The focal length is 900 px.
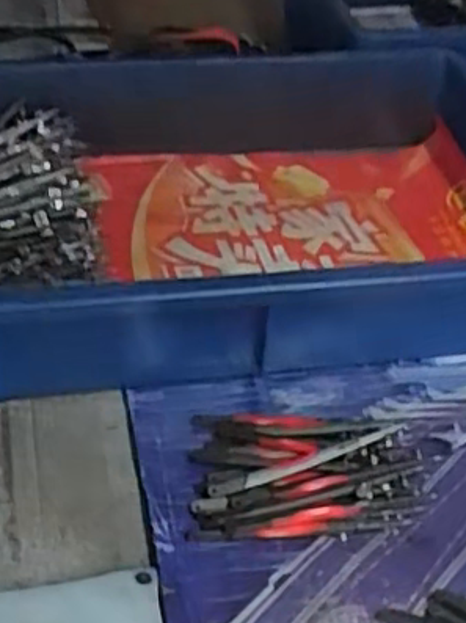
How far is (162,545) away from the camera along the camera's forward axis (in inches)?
16.36

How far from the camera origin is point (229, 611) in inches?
15.29

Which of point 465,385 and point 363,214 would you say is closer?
point 465,385

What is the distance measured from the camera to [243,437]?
0.474m

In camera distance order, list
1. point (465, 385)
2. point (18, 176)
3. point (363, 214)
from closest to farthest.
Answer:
1. point (465, 385)
2. point (18, 176)
3. point (363, 214)

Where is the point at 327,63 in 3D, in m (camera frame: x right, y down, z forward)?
(0.072, -0.185, 0.725)

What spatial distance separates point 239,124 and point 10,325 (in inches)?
15.00

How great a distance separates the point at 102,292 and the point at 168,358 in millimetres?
71

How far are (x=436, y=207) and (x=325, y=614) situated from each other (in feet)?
1.238

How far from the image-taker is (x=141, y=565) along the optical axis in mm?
403

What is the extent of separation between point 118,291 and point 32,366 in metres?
0.068

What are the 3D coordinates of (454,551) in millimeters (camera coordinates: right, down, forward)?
(108, 117, 425)

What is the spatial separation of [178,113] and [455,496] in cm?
43.6

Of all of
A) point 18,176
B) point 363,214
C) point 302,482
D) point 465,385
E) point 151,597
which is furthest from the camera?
point 363,214

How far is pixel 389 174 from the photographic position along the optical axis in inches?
28.29

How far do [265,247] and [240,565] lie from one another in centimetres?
28.1

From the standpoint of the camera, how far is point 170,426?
1.584ft

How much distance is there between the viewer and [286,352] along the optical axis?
516 millimetres

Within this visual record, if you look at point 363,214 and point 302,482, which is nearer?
point 302,482

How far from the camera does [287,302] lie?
47.3 centimetres

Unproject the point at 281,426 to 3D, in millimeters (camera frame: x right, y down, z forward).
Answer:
(26, 62, 478)

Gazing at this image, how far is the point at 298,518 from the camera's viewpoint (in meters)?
0.422

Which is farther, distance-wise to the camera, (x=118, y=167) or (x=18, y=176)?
(x=118, y=167)
